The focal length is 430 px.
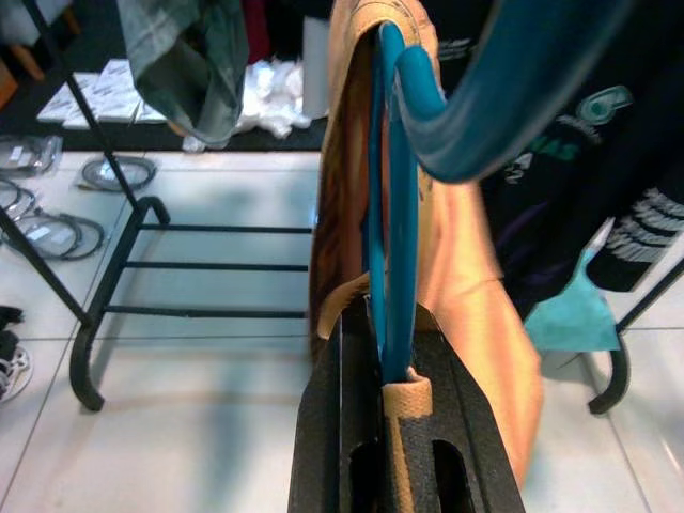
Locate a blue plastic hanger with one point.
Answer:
(389,215)

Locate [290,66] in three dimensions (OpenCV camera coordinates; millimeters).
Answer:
(-153, -541, 1264)

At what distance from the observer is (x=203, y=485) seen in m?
0.741

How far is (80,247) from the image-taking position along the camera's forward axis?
3.273ft

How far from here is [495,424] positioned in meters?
0.067

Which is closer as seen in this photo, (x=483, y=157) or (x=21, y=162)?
(x=483, y=157)

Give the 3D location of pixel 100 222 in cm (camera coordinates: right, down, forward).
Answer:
(-58.6, -7.0, 104.6)

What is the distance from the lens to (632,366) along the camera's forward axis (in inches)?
35.76

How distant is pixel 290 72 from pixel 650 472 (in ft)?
4.134

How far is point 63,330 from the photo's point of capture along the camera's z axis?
2.888 ft

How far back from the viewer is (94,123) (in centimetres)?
74.6

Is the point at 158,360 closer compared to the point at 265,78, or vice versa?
the point at 158,360

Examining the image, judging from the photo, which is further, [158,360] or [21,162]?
[21,162]

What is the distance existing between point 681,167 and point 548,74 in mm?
454

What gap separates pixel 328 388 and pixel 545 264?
1.859 feet

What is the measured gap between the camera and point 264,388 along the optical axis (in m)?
0.838

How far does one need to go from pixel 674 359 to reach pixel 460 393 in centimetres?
112.0

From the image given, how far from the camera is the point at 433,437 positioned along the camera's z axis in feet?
0.210
